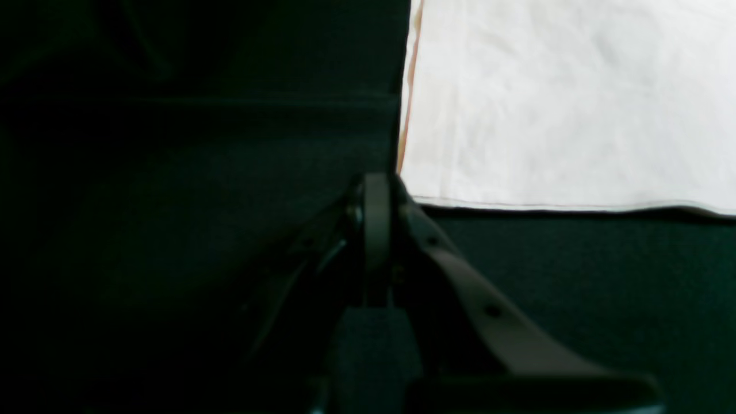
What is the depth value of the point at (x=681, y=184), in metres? Roughly 0.131 metres.
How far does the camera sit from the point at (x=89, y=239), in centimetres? Roughly 15.4 centimetres.
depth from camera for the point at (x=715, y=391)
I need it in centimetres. Roughly 10.5 centimetres.
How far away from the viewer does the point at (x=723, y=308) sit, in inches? Roughly 4.5 inches.
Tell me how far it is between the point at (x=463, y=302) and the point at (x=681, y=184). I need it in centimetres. Roughly 13.3 centimetres.
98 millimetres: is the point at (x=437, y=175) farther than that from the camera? Yes.
